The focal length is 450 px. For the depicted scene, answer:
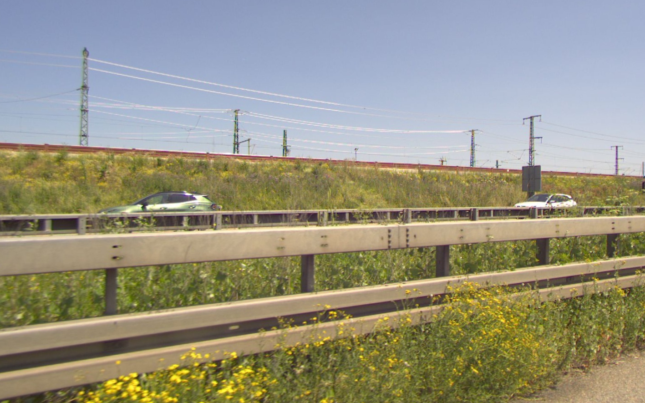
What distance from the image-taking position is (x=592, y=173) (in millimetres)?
53640

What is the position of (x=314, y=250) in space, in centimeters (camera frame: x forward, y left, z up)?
(323, 5, -34)

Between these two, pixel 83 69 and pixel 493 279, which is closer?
pixel 493 279

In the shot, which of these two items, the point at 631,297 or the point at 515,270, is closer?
the point at 515,270

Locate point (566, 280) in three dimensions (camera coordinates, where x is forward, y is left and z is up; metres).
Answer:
(4.23, -2.36, -0.74)

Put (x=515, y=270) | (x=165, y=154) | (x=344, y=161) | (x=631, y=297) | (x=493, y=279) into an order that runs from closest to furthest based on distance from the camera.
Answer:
(x=493, y=279) < (x=515, y=270) < (x=631, y=297) < (x=165, y=154) < (x=344, y=161)

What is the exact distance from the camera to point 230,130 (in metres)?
76.1

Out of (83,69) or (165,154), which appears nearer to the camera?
(165,154)

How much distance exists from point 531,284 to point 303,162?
32.0 metres

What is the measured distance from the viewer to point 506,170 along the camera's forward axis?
45769mm

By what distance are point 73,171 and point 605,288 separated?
28573mm

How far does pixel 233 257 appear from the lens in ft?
9.72

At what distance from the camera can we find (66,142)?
2988 cm

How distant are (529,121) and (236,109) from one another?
48.3 meters

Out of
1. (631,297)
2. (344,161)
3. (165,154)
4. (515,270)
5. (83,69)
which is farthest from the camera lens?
(83,69)

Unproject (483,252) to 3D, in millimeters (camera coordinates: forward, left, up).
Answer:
(4260, -1558, -477)

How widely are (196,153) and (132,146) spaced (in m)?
4.26

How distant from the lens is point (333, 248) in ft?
10.8

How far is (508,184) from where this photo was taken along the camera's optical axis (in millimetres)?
40743

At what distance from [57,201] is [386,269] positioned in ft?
36.8

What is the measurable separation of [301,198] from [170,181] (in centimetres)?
775

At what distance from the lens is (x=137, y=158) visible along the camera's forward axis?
97.7 feet

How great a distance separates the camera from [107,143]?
102ft
